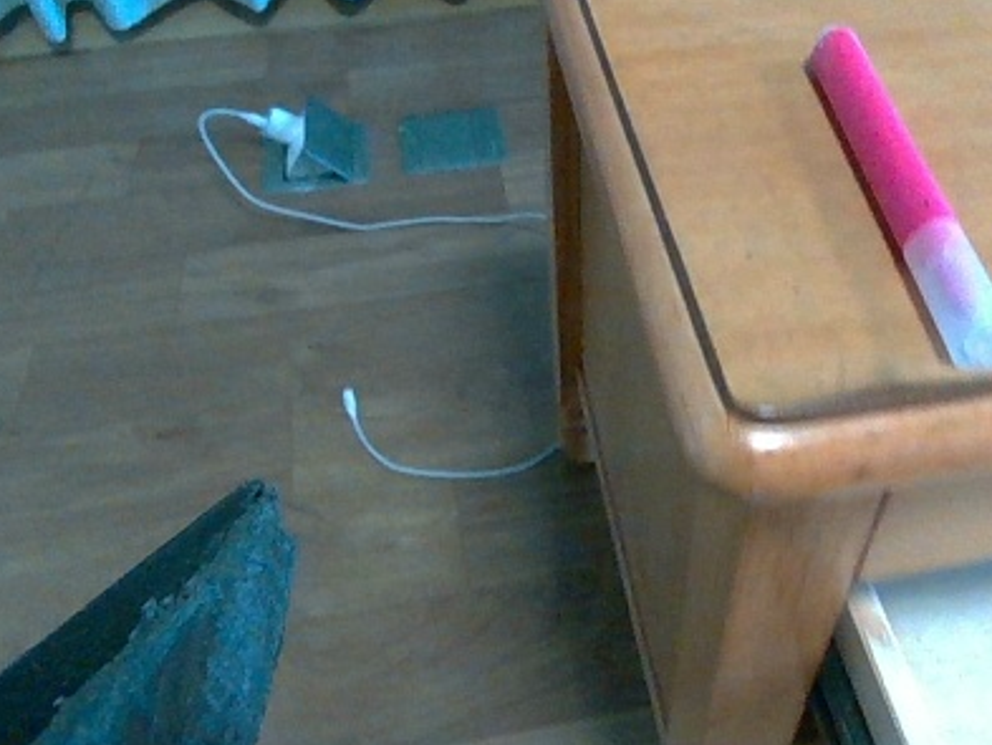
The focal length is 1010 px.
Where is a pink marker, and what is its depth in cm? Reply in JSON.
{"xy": [970, 311], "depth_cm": 23.6}
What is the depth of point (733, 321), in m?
0.247
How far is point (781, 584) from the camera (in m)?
0.288
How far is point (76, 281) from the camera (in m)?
1.044
